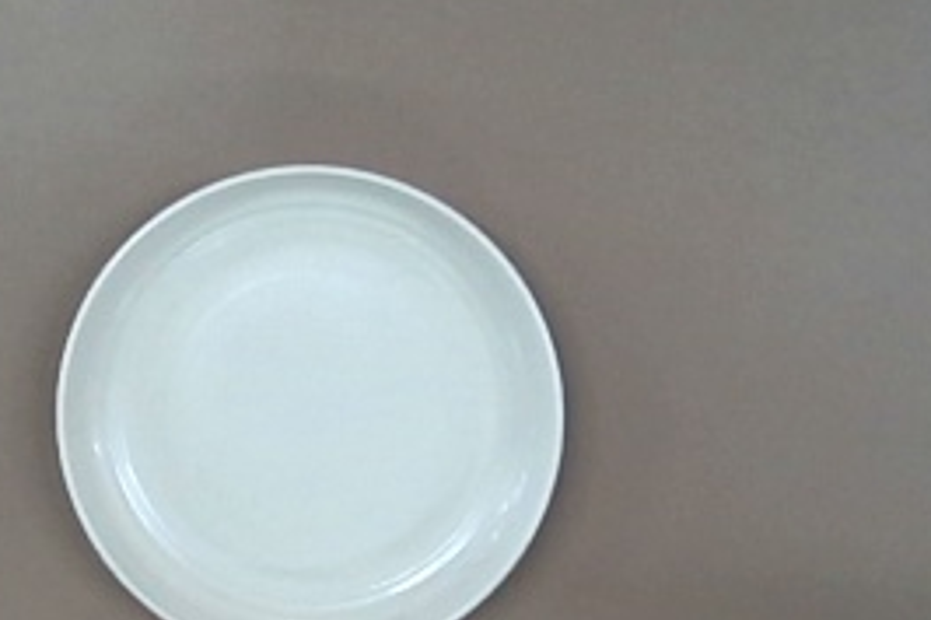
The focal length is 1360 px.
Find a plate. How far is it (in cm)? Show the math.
Location: (313, 390)
Edges: (57, 415), (561, 415)
Size in pixels = 561 - 57 = 504 px
Physical size ≈ 19.9 cm
Depth = focal length × physical size / size in pixels = 1360 × 19.9 / 504 = 53.7 cm
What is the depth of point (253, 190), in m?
0.52
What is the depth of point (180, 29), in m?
0.53
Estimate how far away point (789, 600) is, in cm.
56.7
